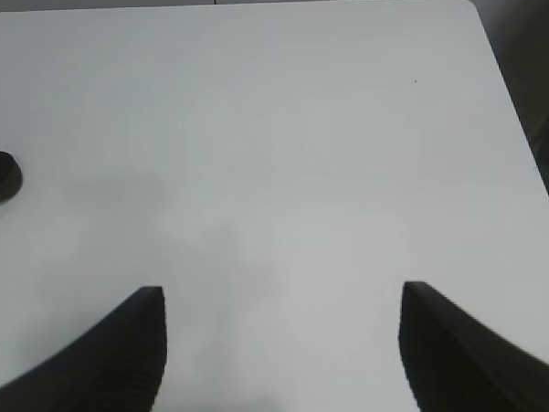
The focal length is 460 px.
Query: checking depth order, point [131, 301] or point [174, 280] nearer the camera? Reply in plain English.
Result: That's point [131, 301].
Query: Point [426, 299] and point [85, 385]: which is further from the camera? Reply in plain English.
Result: The more distant is point [426, 299].
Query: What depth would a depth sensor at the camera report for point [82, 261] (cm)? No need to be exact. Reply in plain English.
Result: Approximately 41 cm.
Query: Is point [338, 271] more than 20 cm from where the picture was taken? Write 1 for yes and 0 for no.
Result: 1
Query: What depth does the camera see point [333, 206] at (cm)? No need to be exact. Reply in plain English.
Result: Roughly 44 cm.
